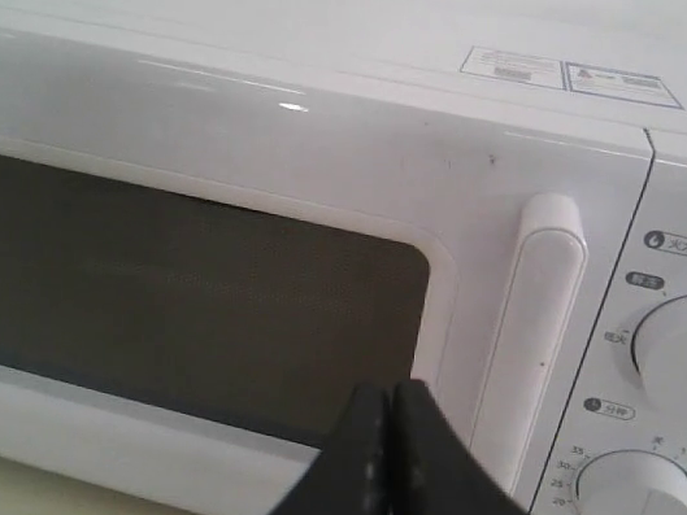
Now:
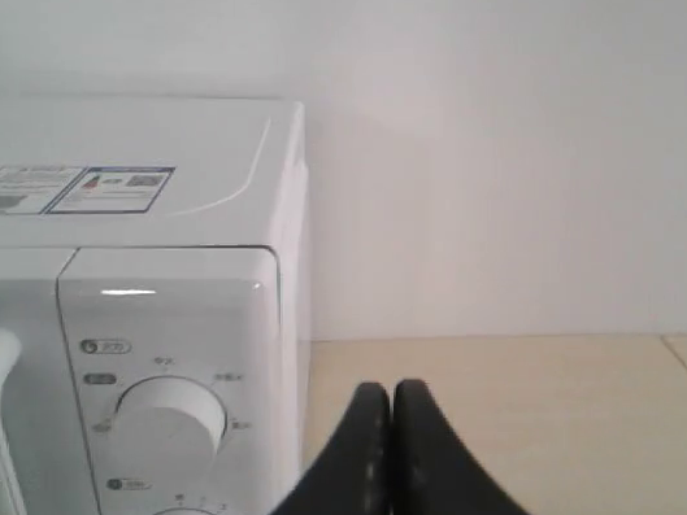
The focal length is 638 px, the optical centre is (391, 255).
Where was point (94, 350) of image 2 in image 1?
[657, 246]
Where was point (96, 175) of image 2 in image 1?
[581, 69]
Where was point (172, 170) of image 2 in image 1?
[657, 78]
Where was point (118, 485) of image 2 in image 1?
[596, 407]
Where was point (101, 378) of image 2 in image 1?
[647, 280]
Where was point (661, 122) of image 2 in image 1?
out of view
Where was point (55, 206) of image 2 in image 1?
[573, 87]
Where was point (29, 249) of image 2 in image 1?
[590, 121]
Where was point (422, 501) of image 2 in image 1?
on the gripper
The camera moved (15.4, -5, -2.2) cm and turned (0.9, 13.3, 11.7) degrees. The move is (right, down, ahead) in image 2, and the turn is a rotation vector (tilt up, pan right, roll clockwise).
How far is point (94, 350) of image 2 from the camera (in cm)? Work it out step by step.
Match in image 1: (657, 246)
Lens distortion: small
Without the rotation = (657, 246) rotated by (-0.9, -13.3, -11.7) degrees = (491, 220)
Shift in x = 491 − 94 = 397 px
Pixels from centre = 491 − 391 = 100 px
Depth = (focal length × move right − pixels from centre × move ahead) ÷ shift = (638 × 15.4 − 100 × (-2.2)) ÷ 397 = (9825.2 − (-220)) ÷ 397 = 10045.2 ÷ 397 = 25.3 cm
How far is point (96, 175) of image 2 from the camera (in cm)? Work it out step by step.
Match in image 1: (581, 69)
Lens distortion: small
Without the rotation = (581, 69) rotated by (-0.9, -13.3, -11.7) degrees = (390, 67)
Shift in x = 390 − 96 = 294 px
Pixels from centre = 390 − 391 = -1 px
Depth = (focal length × move right − pixels from centre × move ahead) ÷ shift = (638 × 15.4 − (-1) × (-2.2)) ÷ 294 = (9825.2 − 2.2) ÷ 294 = 9823 ÷ 294 = 33.4 cm
